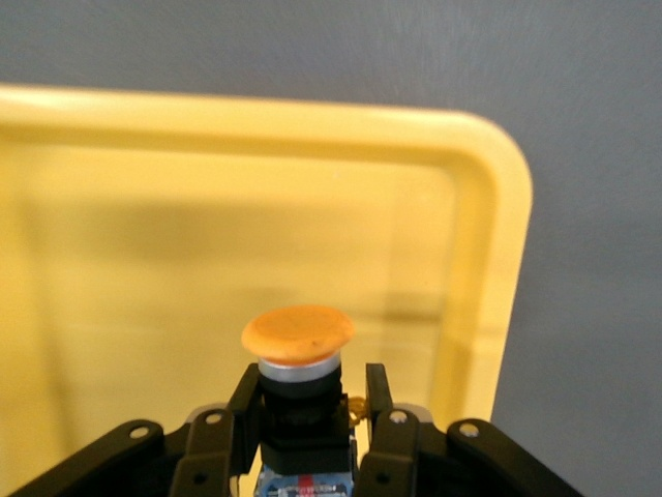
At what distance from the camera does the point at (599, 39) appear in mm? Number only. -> 175
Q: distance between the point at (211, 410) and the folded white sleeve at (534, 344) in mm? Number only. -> no folded white sleeve in this image
